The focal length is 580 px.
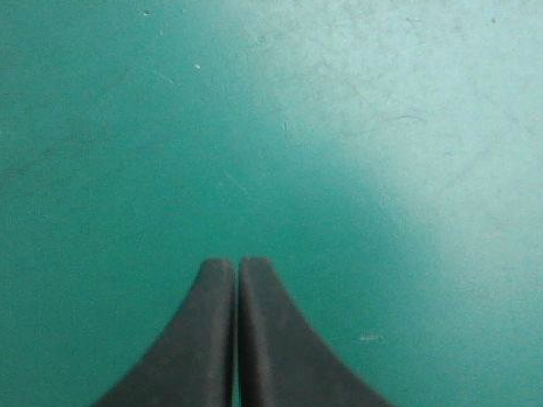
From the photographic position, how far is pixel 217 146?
10.39 inches

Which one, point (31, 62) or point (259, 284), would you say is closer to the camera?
point (259, 284)

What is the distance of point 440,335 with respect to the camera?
25.5cm

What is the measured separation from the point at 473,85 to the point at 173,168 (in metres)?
0.136

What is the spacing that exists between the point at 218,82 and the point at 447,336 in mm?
147

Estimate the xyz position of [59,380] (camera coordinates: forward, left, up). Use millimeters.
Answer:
(284, 102, -85)

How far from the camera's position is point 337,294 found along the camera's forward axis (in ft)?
0.855

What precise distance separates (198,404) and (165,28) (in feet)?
0.737

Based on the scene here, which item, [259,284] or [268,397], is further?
[259,284]

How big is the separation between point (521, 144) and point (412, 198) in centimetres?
4.8

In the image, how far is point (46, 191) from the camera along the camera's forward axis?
10.97 inches

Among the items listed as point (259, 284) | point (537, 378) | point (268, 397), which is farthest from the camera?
point (537, 378)

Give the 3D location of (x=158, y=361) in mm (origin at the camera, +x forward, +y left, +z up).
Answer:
(81, 15, -21)

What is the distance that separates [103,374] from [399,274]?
0.145 m

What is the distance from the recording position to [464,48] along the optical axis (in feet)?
0.802

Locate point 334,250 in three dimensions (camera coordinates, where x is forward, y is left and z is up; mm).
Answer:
(259, -27, -21)

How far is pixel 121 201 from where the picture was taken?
273 mm

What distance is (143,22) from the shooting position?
265mm

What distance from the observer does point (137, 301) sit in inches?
10.84

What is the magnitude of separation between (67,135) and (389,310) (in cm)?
16.9

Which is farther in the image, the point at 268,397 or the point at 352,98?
the point at 352,98

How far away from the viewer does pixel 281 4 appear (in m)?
0.255

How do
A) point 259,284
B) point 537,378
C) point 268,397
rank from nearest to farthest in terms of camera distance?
1. point 268,397
2. point 259,284
3. point 537,378
